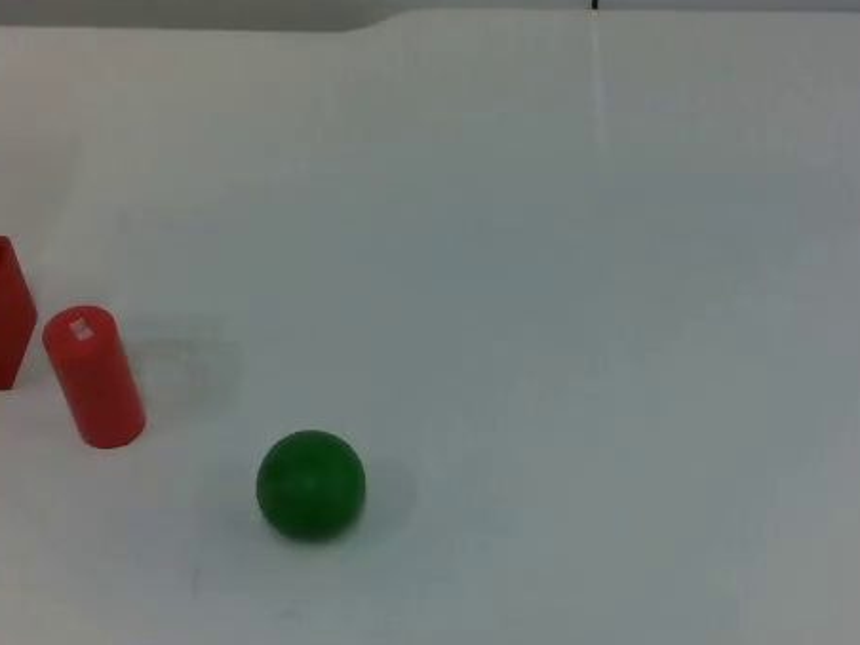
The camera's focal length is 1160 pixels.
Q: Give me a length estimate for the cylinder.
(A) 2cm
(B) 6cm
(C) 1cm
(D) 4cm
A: (B)
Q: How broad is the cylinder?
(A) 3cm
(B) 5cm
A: (A)
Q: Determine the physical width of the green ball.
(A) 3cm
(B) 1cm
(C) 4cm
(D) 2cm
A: (C)
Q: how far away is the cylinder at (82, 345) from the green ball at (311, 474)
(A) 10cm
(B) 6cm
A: (A)
